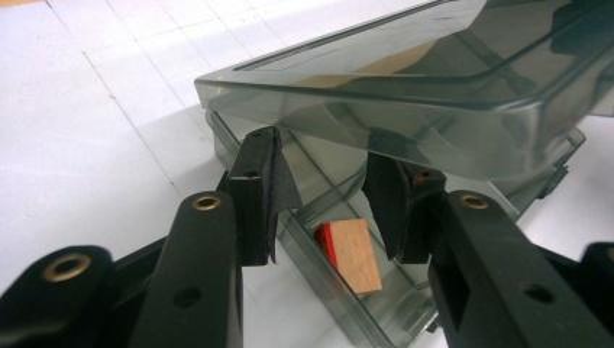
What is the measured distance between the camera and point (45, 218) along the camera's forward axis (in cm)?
14.1

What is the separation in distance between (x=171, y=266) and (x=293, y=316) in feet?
0.339

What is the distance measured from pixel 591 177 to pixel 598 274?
258 millimetres

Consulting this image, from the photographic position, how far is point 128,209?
0.499 ft

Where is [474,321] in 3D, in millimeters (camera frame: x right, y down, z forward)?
(33, 29, 63)

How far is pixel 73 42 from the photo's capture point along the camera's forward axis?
0.619ft

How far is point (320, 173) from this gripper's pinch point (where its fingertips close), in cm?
8.0

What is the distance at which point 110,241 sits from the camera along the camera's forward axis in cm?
14.3

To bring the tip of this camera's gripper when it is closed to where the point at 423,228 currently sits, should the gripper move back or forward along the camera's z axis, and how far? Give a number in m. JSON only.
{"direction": "back", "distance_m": 0.020}

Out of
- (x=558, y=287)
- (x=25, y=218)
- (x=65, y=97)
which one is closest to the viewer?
(x=558, y=287)

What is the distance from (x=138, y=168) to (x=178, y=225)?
0.364ft

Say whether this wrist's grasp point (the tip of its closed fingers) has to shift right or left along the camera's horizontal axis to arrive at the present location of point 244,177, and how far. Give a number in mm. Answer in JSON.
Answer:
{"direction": "left", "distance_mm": 21}

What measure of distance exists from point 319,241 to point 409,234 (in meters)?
0.077

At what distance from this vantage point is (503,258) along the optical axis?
6.1 centimetres

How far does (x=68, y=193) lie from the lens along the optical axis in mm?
148

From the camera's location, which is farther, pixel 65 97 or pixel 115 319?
pixel 65 97

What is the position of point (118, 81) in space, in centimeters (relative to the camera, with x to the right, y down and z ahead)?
(-11.2, -5.4, 18.4)

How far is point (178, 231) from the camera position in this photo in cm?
6.8

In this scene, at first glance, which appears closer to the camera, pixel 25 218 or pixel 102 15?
pixel 25 218

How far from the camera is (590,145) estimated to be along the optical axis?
0.275m

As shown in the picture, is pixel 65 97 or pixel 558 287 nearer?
pixel 558 287

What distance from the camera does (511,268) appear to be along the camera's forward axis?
0.059 meters

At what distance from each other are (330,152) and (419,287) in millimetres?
89

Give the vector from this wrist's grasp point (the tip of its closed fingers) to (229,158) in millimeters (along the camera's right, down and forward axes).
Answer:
(-44, -3, 52)

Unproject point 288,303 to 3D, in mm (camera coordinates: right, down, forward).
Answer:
(-9, 62, 150)

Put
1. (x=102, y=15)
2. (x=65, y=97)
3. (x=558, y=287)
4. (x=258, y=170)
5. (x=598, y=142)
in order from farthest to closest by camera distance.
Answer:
(x=598, y=142), (x=102, y=15), (x=65, y=97), (x=258, y=170), (x=558, y=287)

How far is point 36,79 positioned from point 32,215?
8.2 centimetres
